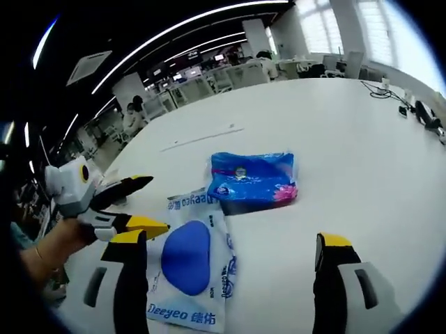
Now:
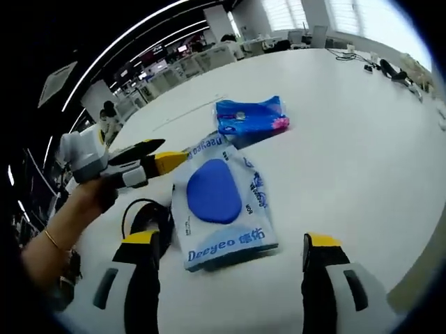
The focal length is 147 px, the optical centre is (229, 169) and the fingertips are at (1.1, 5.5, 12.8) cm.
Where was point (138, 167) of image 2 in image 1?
[109, 228]
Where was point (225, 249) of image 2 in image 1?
[176, 319]
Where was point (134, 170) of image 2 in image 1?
[105, 229]
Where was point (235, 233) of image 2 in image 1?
[191, 308]
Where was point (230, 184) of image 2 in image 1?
[204, 257]
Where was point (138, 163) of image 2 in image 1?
[111, 221]
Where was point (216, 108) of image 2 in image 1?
[211, 161]
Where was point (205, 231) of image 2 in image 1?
[168, 292]
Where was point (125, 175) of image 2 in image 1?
[96, 231]
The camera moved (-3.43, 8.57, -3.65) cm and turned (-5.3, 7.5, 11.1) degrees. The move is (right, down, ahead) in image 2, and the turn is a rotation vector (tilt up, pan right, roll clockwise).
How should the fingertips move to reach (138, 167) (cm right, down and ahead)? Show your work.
In image 1: (109, 228)
Lens distortion: too large to triangulate
Depth ~ 15.2 cm
Right of the camera ~ -10.9 cm
Down from the camera ~ -0.3 cm
From the fingertips = (right, down, depth) - fingertips = (-10.9, -0.3, 15.2) - (1.1, 5.5, 12.8) = (-12.0, -5.8, 2.4) cm
Between the fingers? no
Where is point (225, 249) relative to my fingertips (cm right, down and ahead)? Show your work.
In image 1: (176, 319)
Lens distortion: too large to triangulate
Depth ~ 13.3 cm
Right of the camera ~ -0.4 cm
Down from the camera ~ 8.1 cm
From the fingertips = (right, down, depth) - fingertips = (-0.4, 8.1, 13.3) - (1.1, 5.5, 12.8) = (-1.5, 2.6, 0.5) cm
Between the fingers? no
